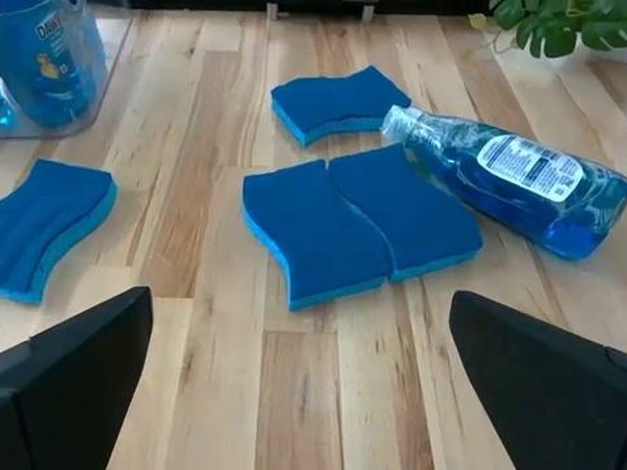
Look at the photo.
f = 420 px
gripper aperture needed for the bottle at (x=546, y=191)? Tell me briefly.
The width across the bottle at (x=546, y=191) works out to 0.057 metres.
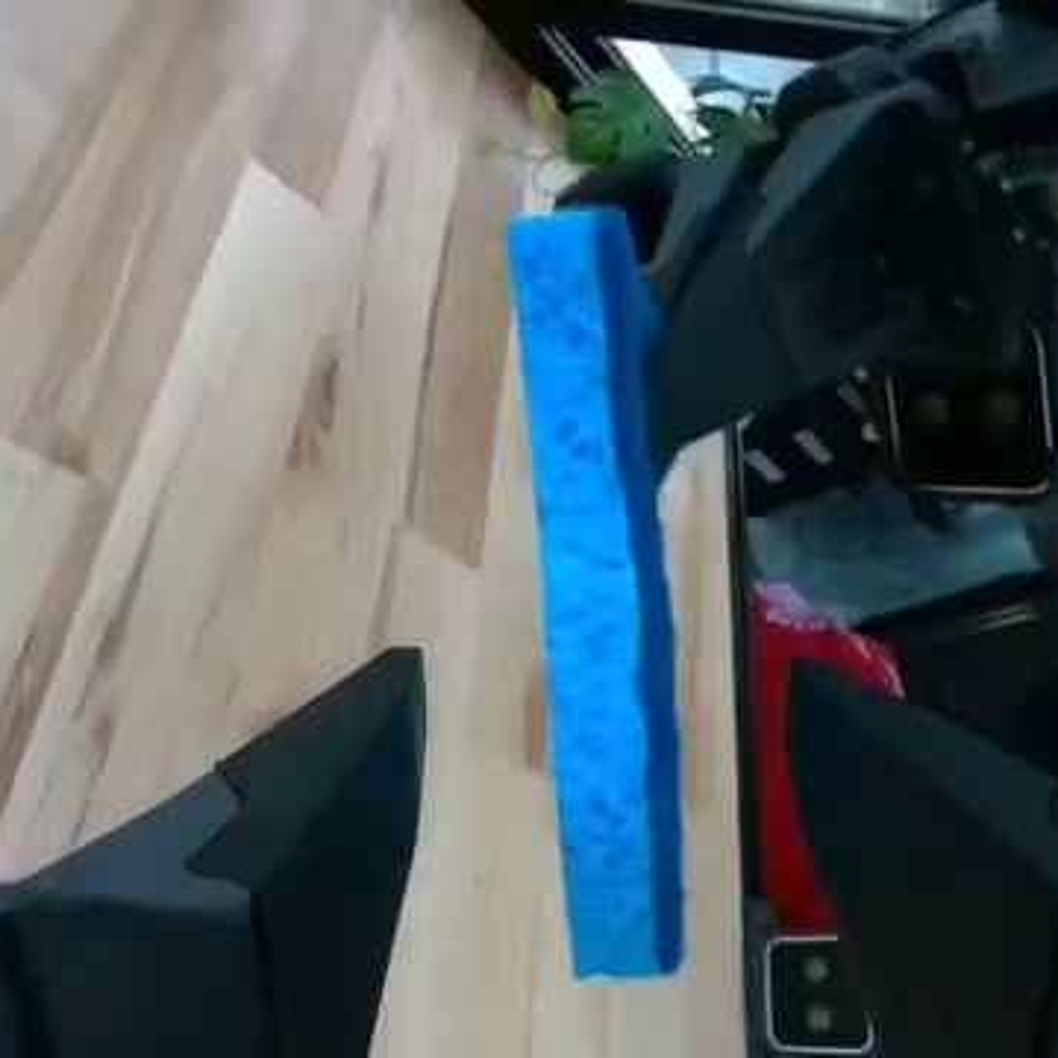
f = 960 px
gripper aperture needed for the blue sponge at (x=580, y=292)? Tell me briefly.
The width across the blue sponge at (x=580, y=292) works out to 0.018 metres.
